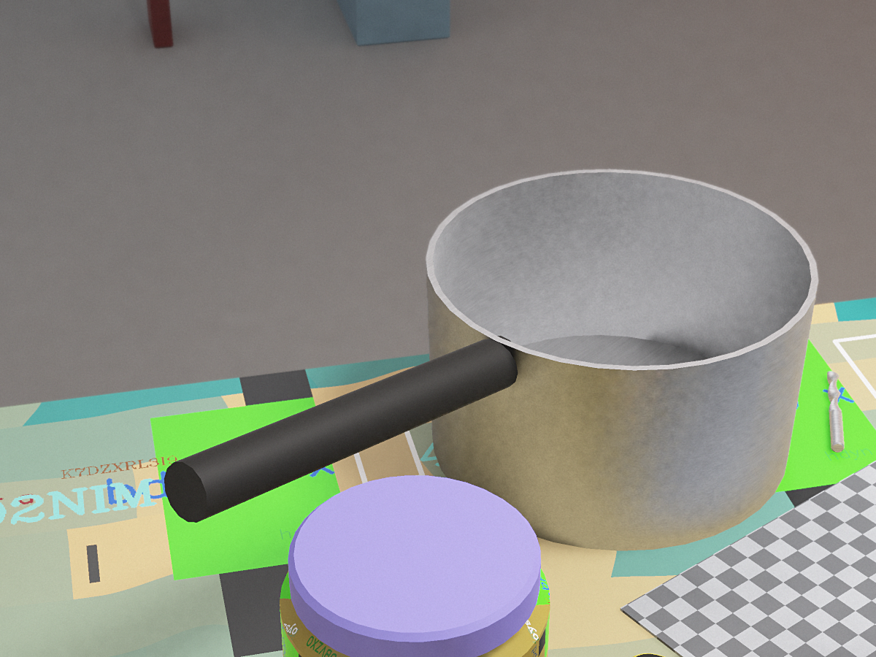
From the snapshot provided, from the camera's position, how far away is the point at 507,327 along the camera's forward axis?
0.856 metres

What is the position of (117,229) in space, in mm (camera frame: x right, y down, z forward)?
(-472, -146, 2562)

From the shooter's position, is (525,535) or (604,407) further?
(604,407)

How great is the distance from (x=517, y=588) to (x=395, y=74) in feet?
8.280

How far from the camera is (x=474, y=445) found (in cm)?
74.7

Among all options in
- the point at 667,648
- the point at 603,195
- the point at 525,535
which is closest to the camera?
the point at 525,535

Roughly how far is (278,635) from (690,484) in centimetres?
18.1

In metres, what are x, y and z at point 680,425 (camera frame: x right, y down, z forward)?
(0.099, 0.039, 0.706)

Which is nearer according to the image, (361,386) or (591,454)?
(591,454)

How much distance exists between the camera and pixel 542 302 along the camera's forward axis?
0.859 m

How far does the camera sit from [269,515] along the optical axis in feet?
2.498

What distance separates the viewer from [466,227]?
0.804m

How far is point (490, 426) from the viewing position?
0.733 metres

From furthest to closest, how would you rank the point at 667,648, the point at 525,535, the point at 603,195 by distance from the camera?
1. the point at 603,195
2. the point at 667,648
3. the point at 525,535

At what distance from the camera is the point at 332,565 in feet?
1.835

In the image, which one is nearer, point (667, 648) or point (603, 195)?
point (667, 648)

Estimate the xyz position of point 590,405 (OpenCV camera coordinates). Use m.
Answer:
(0.061, 0.031, 0.700)

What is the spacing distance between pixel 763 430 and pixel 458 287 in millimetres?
163

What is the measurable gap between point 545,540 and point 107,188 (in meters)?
2.022

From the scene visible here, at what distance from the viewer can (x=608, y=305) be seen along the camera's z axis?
0.865m

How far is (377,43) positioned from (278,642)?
8.216ft

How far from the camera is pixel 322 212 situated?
102.55 inches

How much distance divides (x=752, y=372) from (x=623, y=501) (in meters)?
0.076
